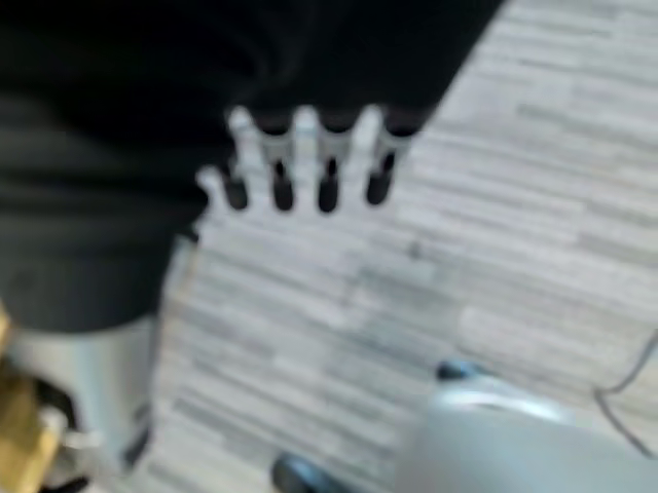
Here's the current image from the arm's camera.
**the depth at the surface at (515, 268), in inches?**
24.9

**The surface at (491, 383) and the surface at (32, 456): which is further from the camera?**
surface at (32, 456)

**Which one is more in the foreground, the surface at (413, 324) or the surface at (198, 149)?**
surface at (198, 149)

